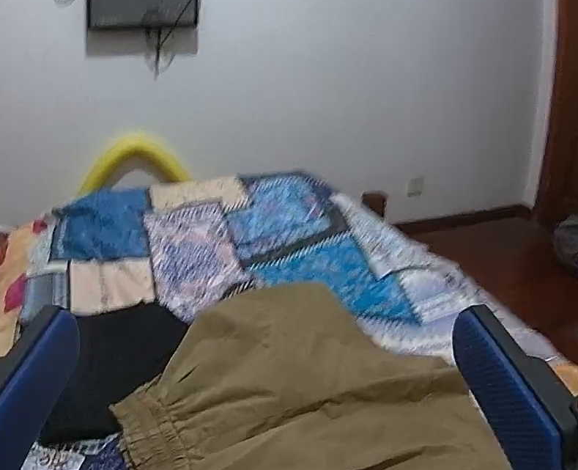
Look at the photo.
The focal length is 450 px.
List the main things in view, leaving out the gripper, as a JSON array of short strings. ["patchwork bedspread", "khaki garment", "black cloth item", "yellow arch shape", "dark panel with cables", "wall outlet", "pale wall", "dark wooden floor", "baseboard"]
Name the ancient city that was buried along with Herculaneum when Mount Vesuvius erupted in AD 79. Pompeii
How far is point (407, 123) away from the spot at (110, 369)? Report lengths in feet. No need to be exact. 6
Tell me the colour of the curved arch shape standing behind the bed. The curved arch shape is yellow.
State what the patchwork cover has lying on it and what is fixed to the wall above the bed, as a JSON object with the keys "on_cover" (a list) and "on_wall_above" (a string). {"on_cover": ["khaki garment", "black cloth item"], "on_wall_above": "dark screen-like panel with hanging cables"}
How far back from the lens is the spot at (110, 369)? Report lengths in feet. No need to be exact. 2
